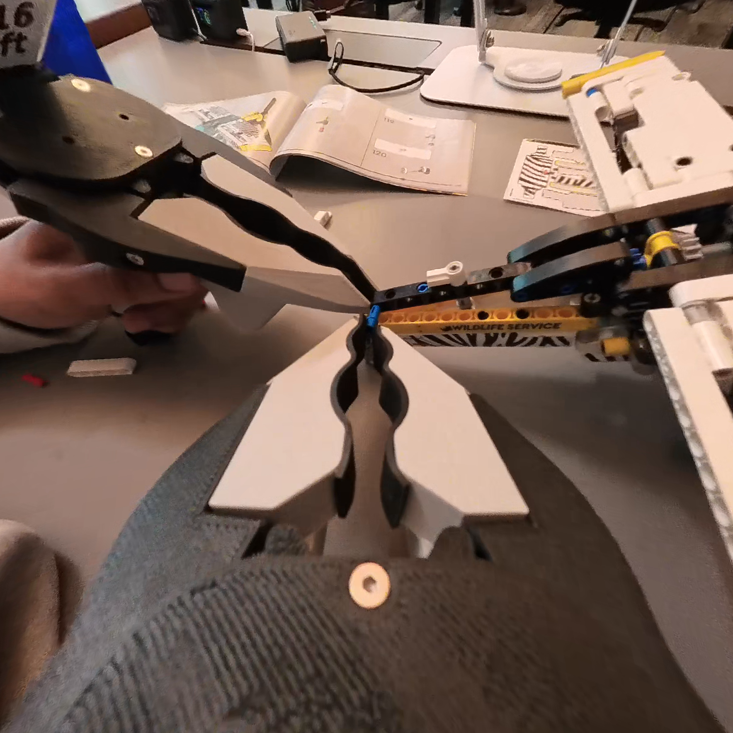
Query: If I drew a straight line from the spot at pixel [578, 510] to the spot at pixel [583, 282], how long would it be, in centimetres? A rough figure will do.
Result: 9 centimetres
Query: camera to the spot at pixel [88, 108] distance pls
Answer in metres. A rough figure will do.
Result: 0.13 metres
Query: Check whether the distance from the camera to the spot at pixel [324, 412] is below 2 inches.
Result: no
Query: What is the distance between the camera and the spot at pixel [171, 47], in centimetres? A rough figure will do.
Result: 52 centimetres
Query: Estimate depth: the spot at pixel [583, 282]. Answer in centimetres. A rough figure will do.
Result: 12 centimetres
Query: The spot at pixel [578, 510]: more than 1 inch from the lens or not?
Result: yes
